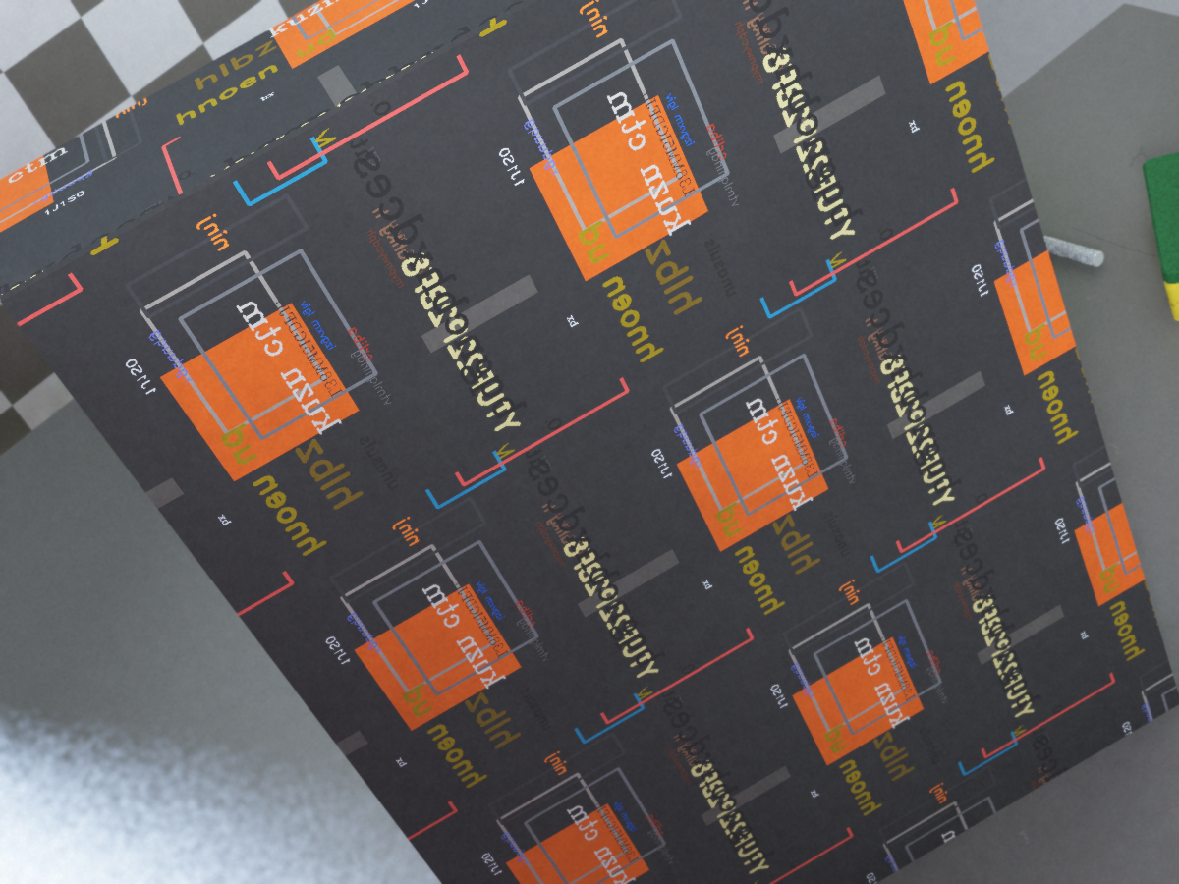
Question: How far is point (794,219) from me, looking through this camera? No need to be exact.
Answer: Around 39 centimeters.

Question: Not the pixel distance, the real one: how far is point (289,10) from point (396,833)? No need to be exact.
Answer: Straight line: 52 centimeters.

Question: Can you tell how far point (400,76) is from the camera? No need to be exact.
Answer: About 34 centimeters from the camera.

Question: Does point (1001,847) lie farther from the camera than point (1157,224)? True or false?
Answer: False.

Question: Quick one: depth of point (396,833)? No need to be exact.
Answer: That's 60 centimeters.

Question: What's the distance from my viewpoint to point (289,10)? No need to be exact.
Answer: Around 96 centimeters.

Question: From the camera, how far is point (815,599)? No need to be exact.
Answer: Depth: 45 centimeters.

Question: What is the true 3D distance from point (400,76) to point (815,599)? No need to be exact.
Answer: About 18 centimeters, straight-line.

